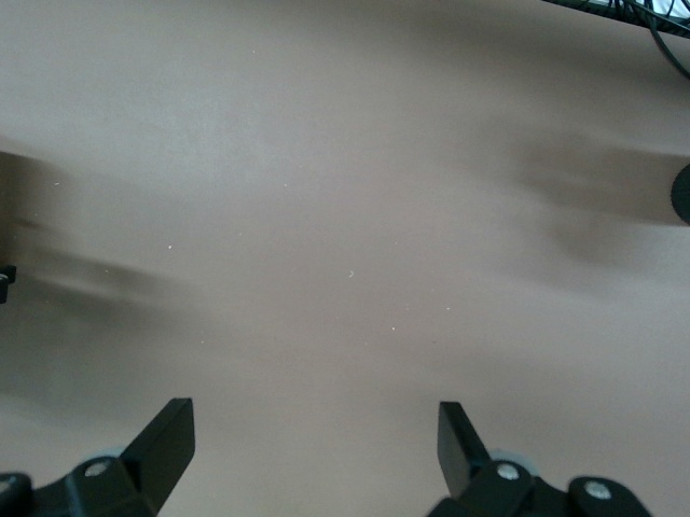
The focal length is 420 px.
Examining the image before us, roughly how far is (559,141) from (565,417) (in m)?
0.404

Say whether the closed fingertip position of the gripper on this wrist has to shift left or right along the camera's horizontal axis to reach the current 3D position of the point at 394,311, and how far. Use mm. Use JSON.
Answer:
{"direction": "right", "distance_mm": 78}

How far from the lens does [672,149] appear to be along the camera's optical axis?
0.580 m

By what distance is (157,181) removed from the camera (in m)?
0.607

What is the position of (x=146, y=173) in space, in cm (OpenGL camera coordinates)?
(-29.5, 12.6, -60.7)

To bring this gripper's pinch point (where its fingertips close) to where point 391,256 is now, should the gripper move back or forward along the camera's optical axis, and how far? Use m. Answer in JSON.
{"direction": "forward", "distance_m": 0.441}

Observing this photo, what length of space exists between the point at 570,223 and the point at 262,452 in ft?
1.868

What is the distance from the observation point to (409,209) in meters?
0.599

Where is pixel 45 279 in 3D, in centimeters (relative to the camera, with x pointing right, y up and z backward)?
(-45.6, -2.9, -62.4)

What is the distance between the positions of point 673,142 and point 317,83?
0.507 meters

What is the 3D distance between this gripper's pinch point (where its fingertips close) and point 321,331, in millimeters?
456

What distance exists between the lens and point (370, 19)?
58.0cm

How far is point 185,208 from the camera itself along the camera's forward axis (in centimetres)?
60.9

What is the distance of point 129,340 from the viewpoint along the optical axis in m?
0.627

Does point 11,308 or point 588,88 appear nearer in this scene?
point 588,88

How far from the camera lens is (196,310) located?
620 millimetres

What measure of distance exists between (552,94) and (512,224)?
190 mm

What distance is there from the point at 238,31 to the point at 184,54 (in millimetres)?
84

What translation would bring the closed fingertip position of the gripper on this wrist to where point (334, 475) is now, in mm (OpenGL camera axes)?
(-9, -270, -470)

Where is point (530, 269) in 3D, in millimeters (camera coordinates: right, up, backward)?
(264, -14, -600)

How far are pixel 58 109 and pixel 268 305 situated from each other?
0.420m

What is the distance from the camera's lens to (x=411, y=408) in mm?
622

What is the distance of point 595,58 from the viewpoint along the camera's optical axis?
1.885ft
